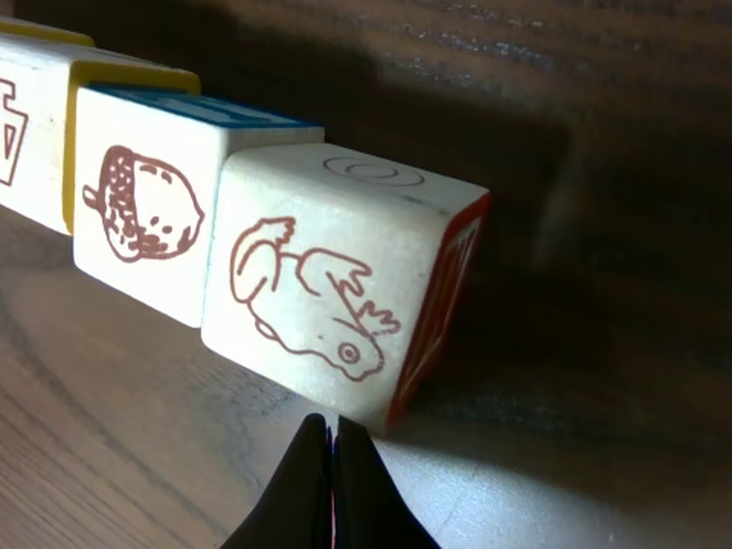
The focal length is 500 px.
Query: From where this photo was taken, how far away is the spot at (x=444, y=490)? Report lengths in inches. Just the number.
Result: 3.8
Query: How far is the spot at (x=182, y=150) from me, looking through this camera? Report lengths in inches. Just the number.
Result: 2.5
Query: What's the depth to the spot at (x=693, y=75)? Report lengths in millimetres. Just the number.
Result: 67
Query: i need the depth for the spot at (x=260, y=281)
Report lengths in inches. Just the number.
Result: 2.5
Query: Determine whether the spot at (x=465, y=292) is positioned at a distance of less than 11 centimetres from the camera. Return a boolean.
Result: true
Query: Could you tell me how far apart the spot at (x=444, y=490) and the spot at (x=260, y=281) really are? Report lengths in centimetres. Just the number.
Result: 6.1
